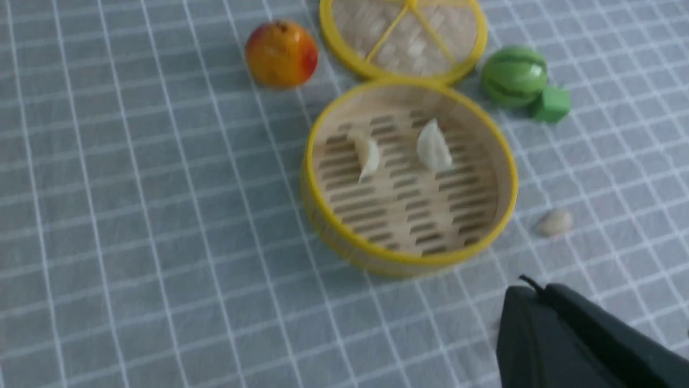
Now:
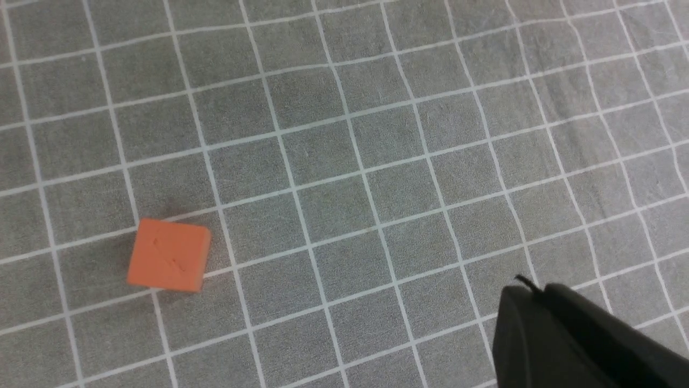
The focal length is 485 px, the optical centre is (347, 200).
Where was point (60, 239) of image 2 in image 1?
out of view
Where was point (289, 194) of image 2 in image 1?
out of view
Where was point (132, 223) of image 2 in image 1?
out of view
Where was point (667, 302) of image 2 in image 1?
out of view
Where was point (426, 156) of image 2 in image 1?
out of view
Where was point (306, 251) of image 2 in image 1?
out of view
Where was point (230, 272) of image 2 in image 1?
out of view
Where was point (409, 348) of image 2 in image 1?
out of view
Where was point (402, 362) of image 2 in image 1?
out of view
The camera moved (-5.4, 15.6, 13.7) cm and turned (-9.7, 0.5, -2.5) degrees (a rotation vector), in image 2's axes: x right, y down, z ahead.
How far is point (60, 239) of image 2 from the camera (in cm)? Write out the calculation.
Same point in image 1: out of view, so can't triangulate
Depth ≈ 28.8 cm
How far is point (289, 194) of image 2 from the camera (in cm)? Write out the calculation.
Same point in image 1: out of view, so can't triangulate
Depth ≈ 31.9 cm
